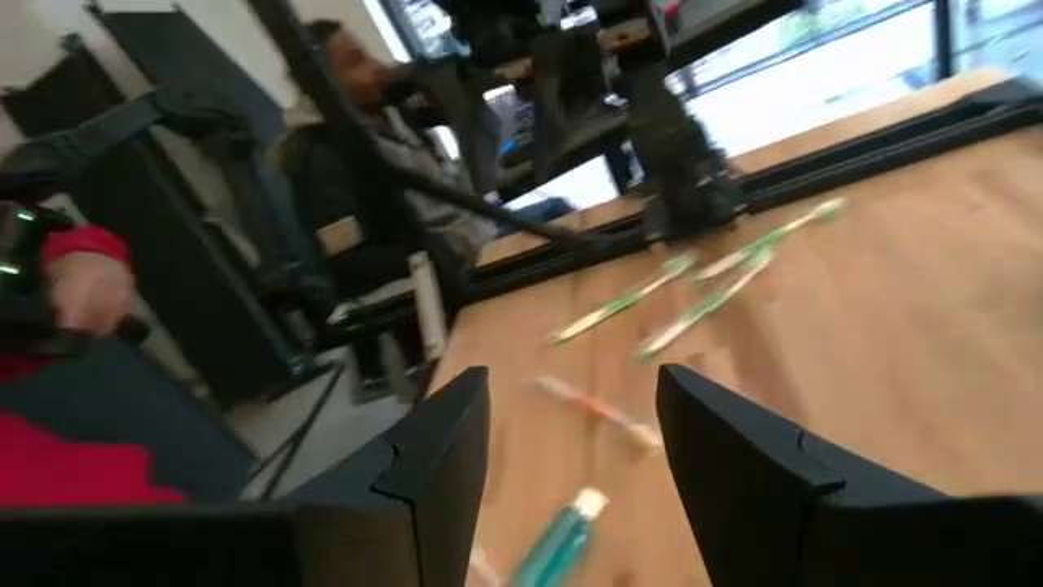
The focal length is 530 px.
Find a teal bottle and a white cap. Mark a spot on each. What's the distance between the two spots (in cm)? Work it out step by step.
Teal bottle: at (559, 548), depth ~ 39.6 cm
White cap: at (592, 499), depth ~ 42.1 cm
Offset in the image plane ~ 3.9 cm
Depth offset = 42.1 - 39.6 = 2.5 cm
Straight-line distance = sqrt(offset in the image plane**2 + depth offset**2) = sqrt(3.9**2 + 2.5**2) = 4.6 cm
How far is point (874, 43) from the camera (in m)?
2.955
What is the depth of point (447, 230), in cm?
78.6
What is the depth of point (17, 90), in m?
2.557
